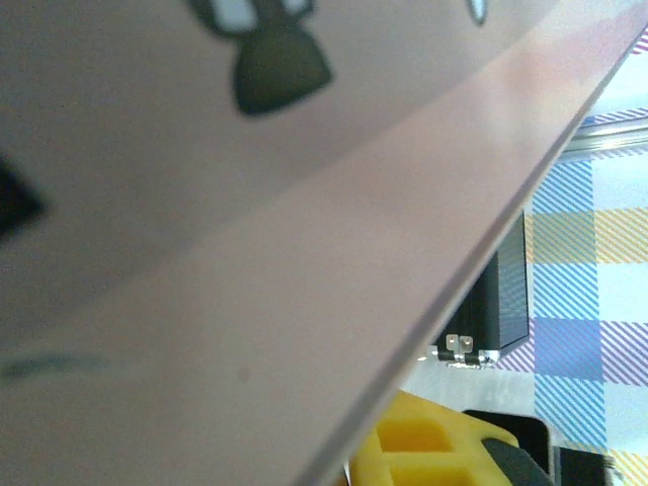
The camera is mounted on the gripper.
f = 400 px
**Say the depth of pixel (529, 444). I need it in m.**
0.177 m.

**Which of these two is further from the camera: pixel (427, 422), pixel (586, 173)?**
Pixel (586, 173).

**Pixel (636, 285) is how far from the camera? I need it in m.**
0.576 m.

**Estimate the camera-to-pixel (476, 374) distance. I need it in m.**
0.601 m.

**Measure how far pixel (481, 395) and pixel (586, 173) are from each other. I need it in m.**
0.402 m.

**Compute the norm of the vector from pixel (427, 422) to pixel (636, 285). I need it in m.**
0.678 m.

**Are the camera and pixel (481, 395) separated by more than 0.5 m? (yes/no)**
Yes.

